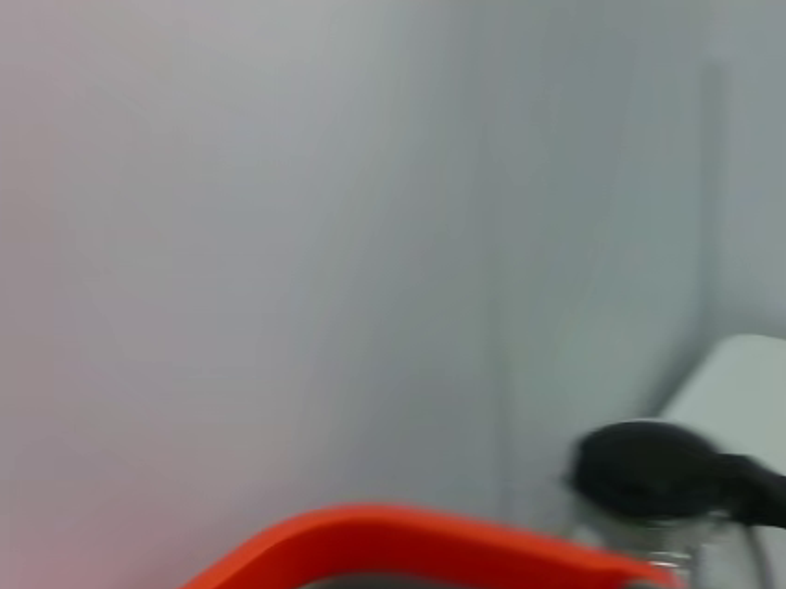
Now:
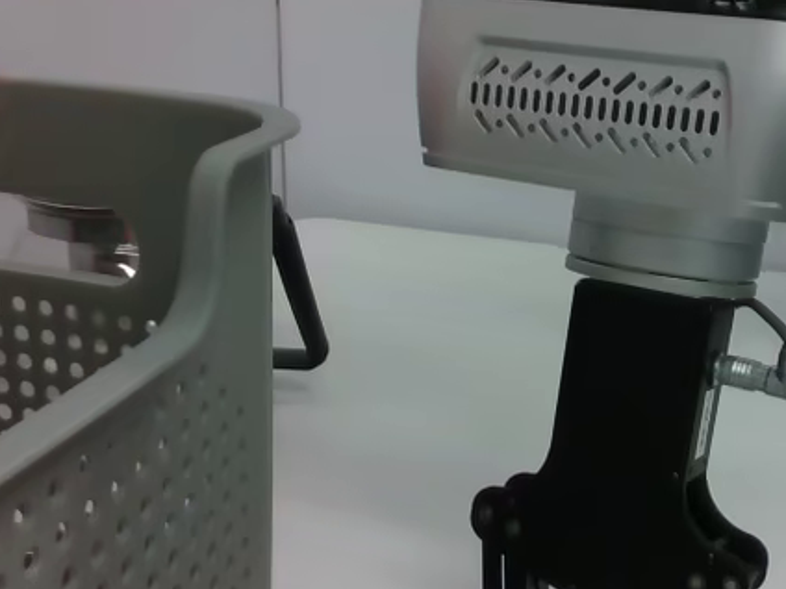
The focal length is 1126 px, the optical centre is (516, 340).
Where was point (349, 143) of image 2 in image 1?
[781, 262]
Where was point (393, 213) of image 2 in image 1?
out of view
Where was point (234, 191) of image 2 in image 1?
out of view
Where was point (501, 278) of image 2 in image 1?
out of view
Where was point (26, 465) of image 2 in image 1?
out of view
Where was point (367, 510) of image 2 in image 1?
out of view
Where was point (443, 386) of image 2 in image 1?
out of view
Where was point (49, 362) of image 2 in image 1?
out of view
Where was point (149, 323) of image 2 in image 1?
out of view
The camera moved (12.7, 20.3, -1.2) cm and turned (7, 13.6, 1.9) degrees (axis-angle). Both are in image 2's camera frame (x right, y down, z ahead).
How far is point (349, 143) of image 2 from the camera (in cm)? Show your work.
Same point in image 1: (781, 262)
Lens distortion: small
Without the rotation = (781, 262) rotated by (-7, -13.6, -1.9) degrees = (508, 396)
Shift in y = 396 - 143 = 253 px
Pixels from centre = 396 - 340 = 56 px
Depth = (focal length × move down - pixels from centre × move ahead) / shift = (1126 × 20.3 - 56 × (-1.2)) / 253 = (22857.8 - (-67.2)) / 253 = 22925 / 253 = 90.6 cm
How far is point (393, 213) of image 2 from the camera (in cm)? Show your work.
Same point in image 1: out of view, so can't triangulate
Depth by eye ≈ 91.6 cm
